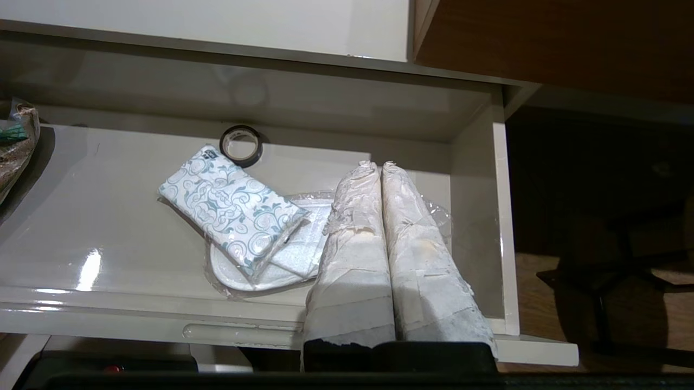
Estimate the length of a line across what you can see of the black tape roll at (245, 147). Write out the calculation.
Actual size ≈ 6.9 cm
Edges: (226, 131), (259, 158)
Size in pixels = √((259 - 226)² + (158 - 131)²) = 43 px
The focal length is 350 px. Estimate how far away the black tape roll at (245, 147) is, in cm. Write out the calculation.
Distance from the camera = focal length × actual size / size in pixels = 350 × 6.9 / 43 = 56.2 cm
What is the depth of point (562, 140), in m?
1.088
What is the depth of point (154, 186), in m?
0.518
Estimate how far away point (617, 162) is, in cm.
108.7
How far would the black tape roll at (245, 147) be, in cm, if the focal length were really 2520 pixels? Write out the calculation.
Distance from the camera = focal length × actual size / size in pixels = 2520 × 6.9 / 43 = 404.4 cm
